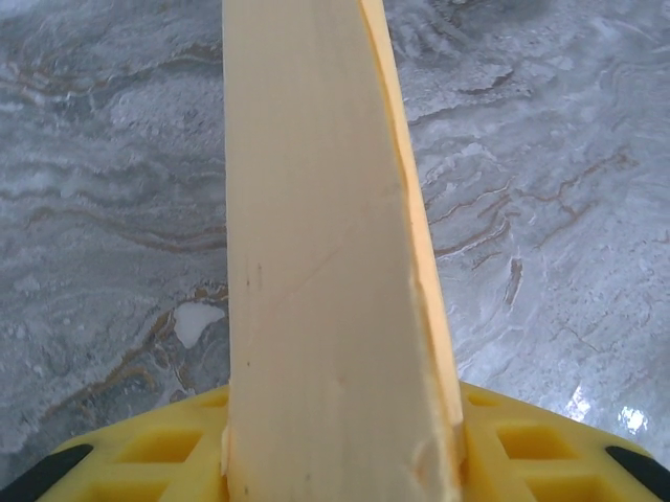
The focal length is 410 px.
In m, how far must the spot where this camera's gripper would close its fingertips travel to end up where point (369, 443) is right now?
0.037

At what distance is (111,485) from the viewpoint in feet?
0.194

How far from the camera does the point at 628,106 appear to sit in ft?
0.791

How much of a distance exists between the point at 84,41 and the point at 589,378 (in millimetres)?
314

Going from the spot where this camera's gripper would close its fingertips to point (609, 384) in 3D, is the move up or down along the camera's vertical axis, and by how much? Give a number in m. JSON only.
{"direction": "down", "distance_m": 0.025}

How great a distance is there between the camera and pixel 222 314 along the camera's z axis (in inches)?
7.15

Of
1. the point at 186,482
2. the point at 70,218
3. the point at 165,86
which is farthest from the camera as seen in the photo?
the point at 165,86

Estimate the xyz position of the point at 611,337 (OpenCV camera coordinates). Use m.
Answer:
(0.128, 0.040, 0.191)

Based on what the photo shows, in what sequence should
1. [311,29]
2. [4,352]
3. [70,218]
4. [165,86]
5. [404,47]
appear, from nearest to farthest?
[311,29]
[4,352]
[70,218]
[165,86]
[404,47]

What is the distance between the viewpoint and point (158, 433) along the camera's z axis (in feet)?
0.233

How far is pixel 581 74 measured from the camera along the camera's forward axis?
9.72 inches

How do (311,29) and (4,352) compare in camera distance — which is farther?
(4,352)

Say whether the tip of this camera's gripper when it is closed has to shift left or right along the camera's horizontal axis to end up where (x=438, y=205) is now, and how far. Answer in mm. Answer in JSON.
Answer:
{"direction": "right", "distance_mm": 48}

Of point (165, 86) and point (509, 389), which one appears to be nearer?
point (509, 389)

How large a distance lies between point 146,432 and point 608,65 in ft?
1.007

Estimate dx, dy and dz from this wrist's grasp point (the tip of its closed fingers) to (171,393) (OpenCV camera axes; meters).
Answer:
(-0.071, 0.024, 0.076)

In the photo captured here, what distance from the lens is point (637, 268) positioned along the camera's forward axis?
0.670ft

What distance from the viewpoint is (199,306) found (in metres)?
0.182

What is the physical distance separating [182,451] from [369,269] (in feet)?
0.141

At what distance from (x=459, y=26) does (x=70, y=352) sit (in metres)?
0.275

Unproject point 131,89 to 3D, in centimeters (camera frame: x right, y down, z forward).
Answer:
(-11.3, -8.8, 21.9)

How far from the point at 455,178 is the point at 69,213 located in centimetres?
19.1

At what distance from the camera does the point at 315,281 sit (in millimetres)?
67

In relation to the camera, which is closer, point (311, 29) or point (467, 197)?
point (311, 29)

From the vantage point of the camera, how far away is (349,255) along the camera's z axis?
6.6cm

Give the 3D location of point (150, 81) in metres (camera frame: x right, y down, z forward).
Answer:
(-0.104, -0.093, 0.222)
